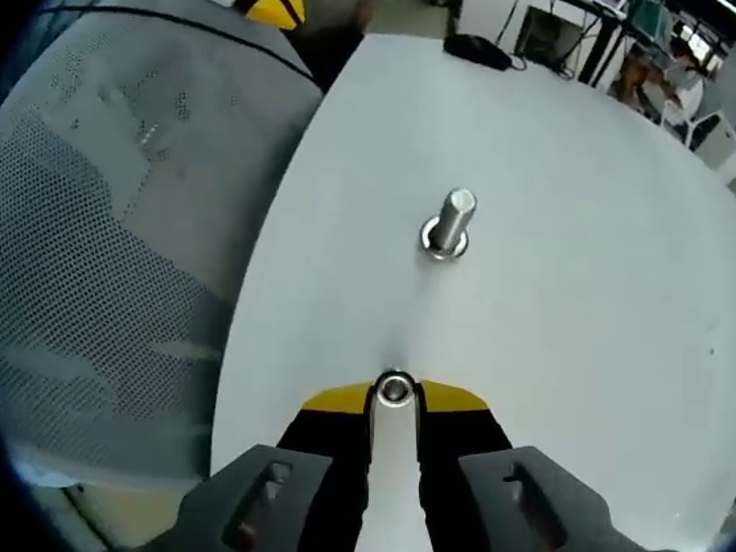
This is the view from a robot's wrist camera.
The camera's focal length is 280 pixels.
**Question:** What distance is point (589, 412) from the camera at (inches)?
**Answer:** It's 6.5 in away.

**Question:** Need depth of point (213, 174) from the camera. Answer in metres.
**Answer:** About 0.217 m.

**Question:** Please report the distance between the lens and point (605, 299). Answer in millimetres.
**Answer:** The depth is 195 mm.

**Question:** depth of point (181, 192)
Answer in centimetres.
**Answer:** About 19.2 cm.

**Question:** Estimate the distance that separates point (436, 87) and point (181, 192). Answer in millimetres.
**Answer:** Looks like 316 mm.

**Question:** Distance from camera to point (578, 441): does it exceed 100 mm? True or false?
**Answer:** true

